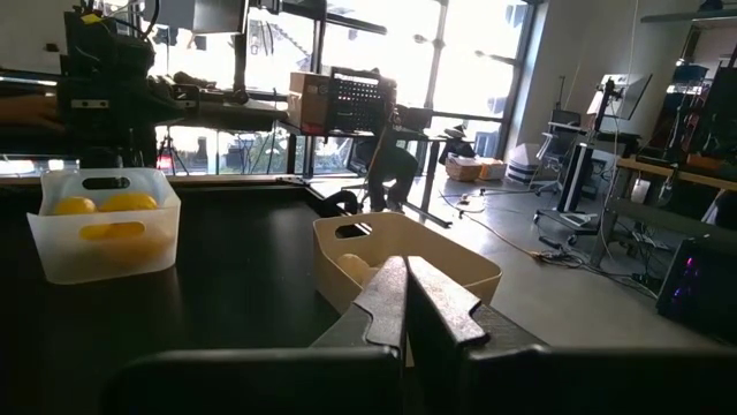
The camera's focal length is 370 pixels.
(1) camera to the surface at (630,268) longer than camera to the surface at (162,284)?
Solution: yes
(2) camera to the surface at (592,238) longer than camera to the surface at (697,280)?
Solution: yes
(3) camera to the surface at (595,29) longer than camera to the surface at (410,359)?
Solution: yes
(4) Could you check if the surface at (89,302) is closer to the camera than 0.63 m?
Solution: yes
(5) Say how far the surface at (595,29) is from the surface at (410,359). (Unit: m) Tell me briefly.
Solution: The straight-line distance between the surface at (595,29) and the surface at (410,359) is 5.81 m.
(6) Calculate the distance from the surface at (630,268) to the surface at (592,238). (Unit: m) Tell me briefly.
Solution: Measured in 3D, the distance from the surface at (630,268) to the surface at (592,238) is 0.52 m.
